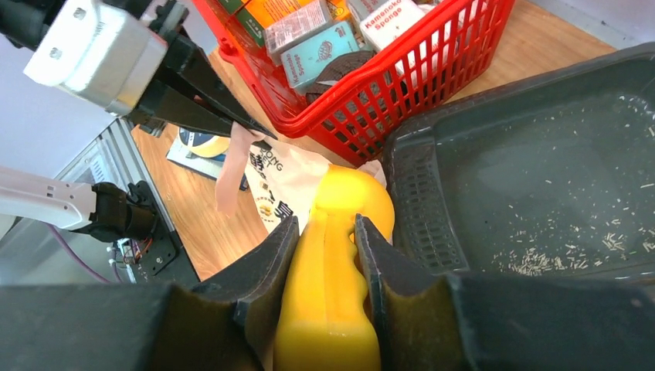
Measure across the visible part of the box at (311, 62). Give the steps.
True size ≈ 11.1 cm
Edge pixels: (287, 77), (354, 38)
Size in the image = √((354 − 287)² + (77 − 38)²) = 78 px
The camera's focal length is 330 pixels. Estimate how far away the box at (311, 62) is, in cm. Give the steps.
Depth = focal length × true size ÷ size in the image = 330 × 11.1 ÷ 78 = 47.0 cm
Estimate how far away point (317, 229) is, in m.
0.130
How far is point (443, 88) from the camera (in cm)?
45.4
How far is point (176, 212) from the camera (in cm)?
64.3
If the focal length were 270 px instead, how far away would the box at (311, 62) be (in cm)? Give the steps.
Depth = focal length × true size ÷ size in the image = 270 × 11.1 ÷ 78 = 38.4 cm
